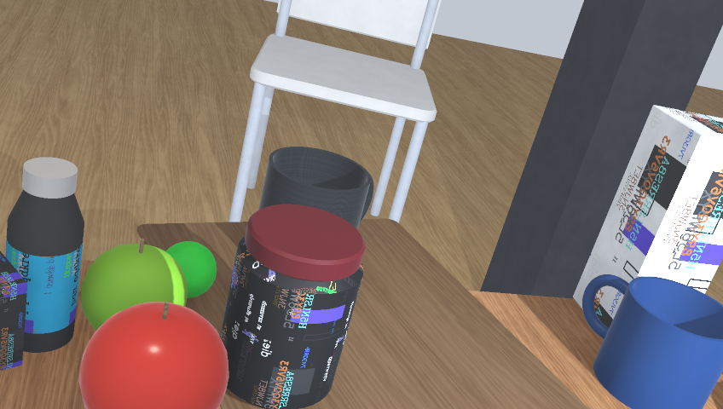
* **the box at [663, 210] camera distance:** 0.616 m.
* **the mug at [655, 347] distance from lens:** 0.559 m.
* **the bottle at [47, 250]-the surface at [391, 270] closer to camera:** The bottle at [47, 250].
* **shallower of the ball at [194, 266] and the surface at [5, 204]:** The ball at [194, 266].
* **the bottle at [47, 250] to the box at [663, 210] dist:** 0.468 m.
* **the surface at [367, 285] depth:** 0.651 m.
